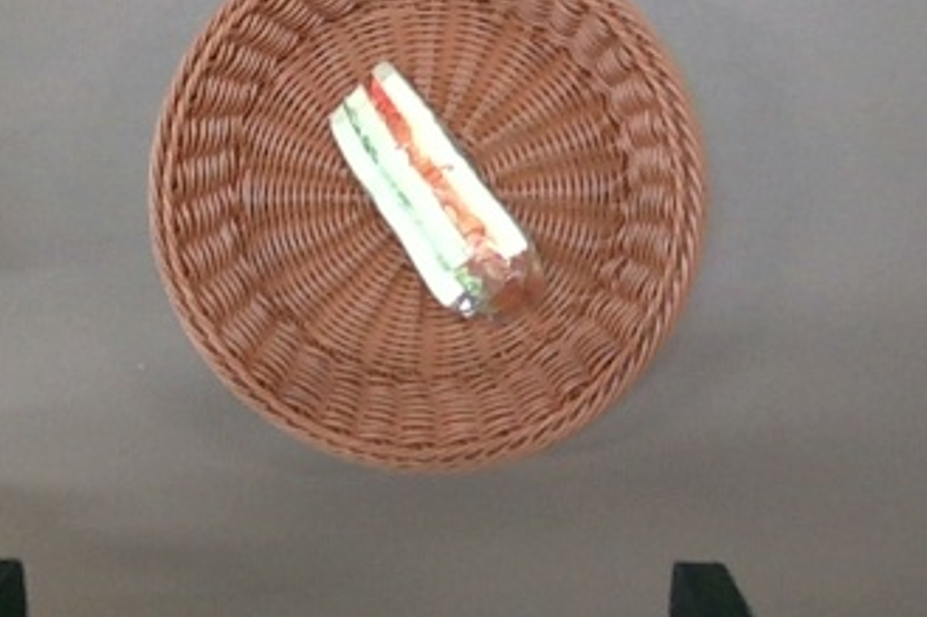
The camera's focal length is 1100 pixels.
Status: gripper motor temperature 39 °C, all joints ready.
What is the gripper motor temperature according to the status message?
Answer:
The gripper motor temperature is 39 °C.
How far should the fingers shift up or down, in the wrist frame, to be in line with the sandwich near column 435, row 190?
Answer:
0.7 centimeters up.
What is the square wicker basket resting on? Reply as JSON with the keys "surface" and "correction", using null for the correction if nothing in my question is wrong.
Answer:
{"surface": "a plain grey surface", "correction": "The wicker basket is round, not square."}
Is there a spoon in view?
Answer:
No, there is no spoon.
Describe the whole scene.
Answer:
A round, woven, reddish-brown basket sits on a plain grey surface, with a wrapped sandwich with pale bread and red and green filling lying in it. Two dark gripper tips show at the bottom edge of the photo.
Give me the side offset to the sandwich near column 435, row 190, measured from the fingertips.
Answer:
1.3 centimeters to the right.
